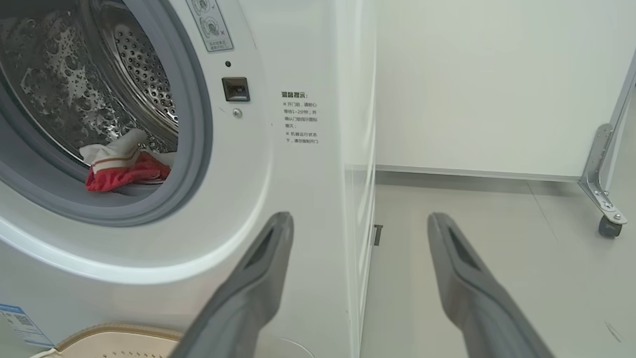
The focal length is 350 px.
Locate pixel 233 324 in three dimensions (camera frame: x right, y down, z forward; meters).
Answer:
(-0.018, 0.031, 0.072)

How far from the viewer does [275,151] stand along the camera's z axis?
317 mm

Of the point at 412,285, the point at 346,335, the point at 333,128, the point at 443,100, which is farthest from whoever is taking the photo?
the point at 443,100

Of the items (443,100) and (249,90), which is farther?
(443,100)

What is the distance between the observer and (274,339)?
45.5cm

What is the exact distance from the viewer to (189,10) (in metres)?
0.30

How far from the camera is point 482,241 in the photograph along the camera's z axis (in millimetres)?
781

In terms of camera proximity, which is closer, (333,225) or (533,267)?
(333,225)

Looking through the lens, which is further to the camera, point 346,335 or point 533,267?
point 533,267

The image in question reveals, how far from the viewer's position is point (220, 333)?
0.228 feet

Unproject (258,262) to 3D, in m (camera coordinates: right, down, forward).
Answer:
(-0.016, 0.022, 0.091)

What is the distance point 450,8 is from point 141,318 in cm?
83.9

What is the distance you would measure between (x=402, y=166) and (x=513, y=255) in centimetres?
37.8

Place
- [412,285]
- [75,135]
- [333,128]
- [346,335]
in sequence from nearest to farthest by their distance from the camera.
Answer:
[333,128]
[346,335]
[75,135]
[412,285]

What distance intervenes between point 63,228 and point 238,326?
480 millimetres

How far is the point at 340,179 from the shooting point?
320 mm

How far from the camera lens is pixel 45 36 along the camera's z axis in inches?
24.13

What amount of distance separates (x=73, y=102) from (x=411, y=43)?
2.273ft

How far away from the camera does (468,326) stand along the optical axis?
7.8cm

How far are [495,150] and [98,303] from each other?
0.91 m

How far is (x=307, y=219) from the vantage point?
346mm

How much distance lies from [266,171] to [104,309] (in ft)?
1.14

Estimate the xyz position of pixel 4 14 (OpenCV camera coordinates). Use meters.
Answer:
(-0.387, -0.202, 0.460)
